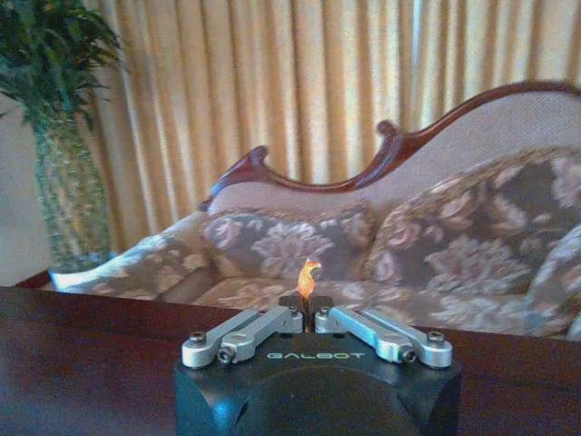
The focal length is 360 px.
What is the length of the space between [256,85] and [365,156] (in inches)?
29.34

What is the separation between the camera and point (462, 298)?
45.54 inches

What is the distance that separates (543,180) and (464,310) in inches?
18.78

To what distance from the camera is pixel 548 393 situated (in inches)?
11.97

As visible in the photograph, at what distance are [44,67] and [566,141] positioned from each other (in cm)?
211.1

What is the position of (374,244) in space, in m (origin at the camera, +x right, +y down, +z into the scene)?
(0.328, 0.092, 1.332)

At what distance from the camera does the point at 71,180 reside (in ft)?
6.010

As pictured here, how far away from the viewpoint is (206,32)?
6.669 feet

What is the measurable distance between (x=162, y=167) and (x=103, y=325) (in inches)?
80.47

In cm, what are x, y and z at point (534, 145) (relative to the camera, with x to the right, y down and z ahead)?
(87.1, -26.2, 124.0)

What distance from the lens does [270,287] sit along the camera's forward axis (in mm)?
1344

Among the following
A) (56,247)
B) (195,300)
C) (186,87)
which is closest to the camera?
(195,300)

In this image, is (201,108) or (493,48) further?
(201,108)

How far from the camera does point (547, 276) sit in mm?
934

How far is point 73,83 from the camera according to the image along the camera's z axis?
5.360 feet

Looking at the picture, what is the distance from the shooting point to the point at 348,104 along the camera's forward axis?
1953mm

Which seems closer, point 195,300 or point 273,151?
point 195,300
